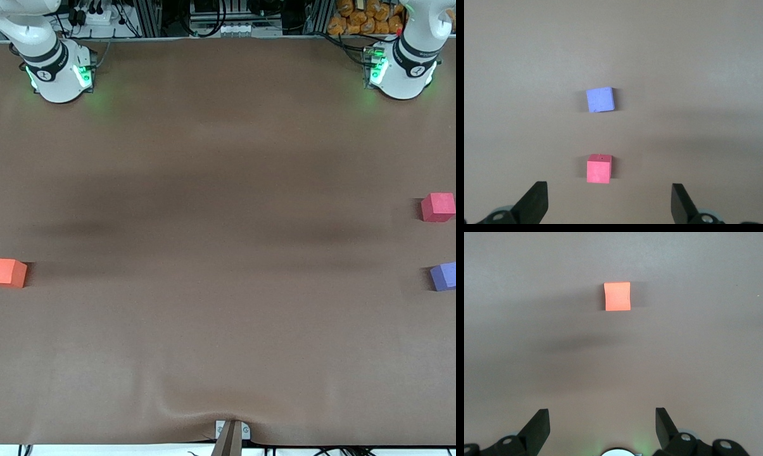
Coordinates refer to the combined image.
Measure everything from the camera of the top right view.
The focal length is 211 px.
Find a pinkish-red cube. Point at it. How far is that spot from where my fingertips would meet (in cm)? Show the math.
Where the fingertips would meet: at (609, 195), depth ≈ 16.4 cm
Pinkish-red cube: at (598, 169), depth ≈ 55.2 cm
Ahead = object depth − fingertip depth = 55.2 − 16.4 = 38.8 cm
Right of the fingertips ≈ -5.3 cm
Down from the fingertips ≈ 7.9 cm
Straight-line distance = √(ahead² + right² + down²) = √(38.8² + (-5.3)² + 7.9²) = 39.9 cm
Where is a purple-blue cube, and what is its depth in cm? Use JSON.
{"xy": [600, 99], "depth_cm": 52.9}
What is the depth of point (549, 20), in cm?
56.6
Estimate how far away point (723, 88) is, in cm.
57.8
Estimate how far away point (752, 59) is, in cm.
56.7
